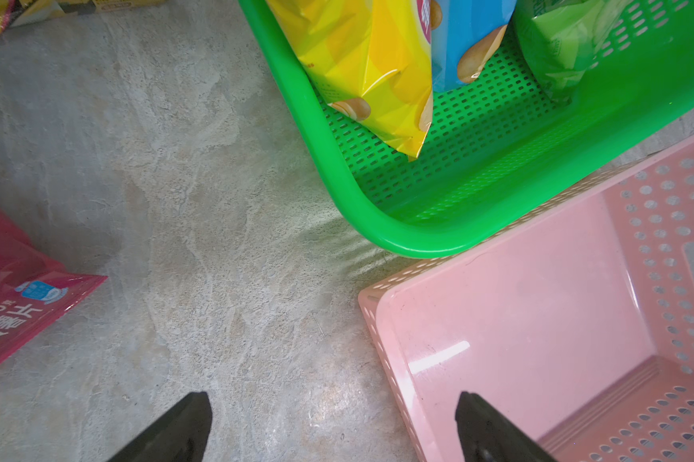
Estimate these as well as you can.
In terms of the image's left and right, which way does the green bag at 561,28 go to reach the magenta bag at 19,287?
left
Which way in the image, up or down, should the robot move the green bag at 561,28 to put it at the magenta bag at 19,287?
down
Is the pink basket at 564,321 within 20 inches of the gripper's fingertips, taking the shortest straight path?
Yes
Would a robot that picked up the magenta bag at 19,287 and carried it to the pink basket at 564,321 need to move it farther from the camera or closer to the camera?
farther
